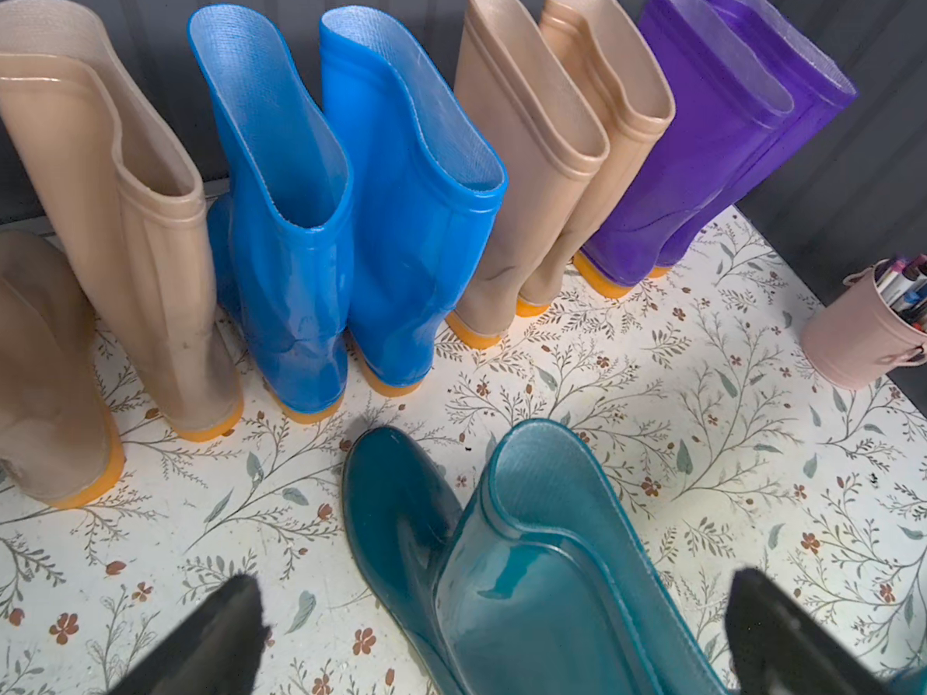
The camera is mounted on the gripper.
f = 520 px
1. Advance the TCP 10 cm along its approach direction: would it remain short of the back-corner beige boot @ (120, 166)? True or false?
true
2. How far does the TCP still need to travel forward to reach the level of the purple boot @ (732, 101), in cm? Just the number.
35.9
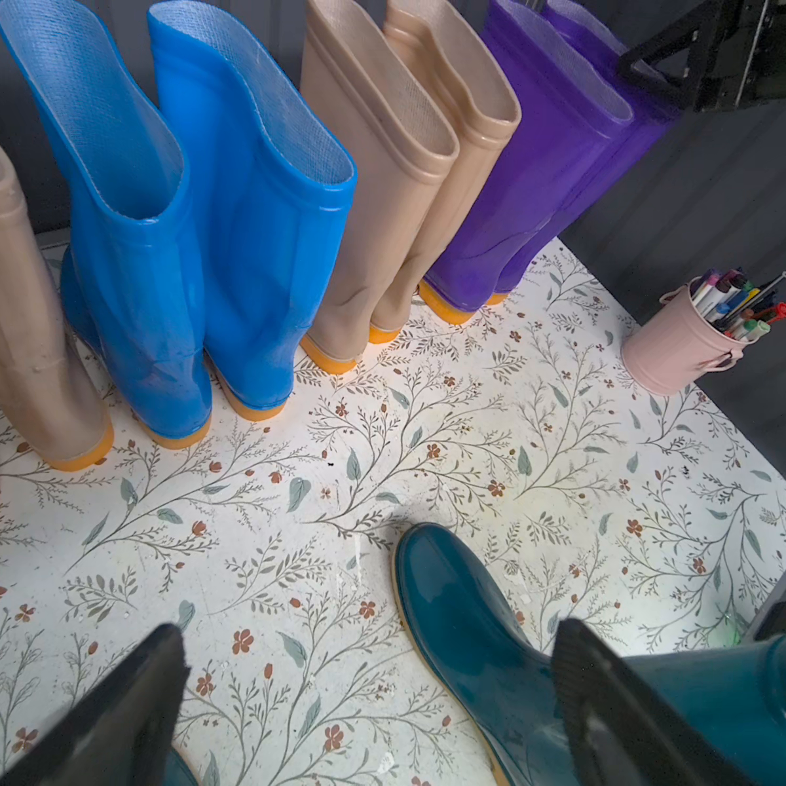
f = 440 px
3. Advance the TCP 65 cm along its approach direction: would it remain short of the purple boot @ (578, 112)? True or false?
false
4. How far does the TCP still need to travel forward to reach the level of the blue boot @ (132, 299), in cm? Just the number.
16.2
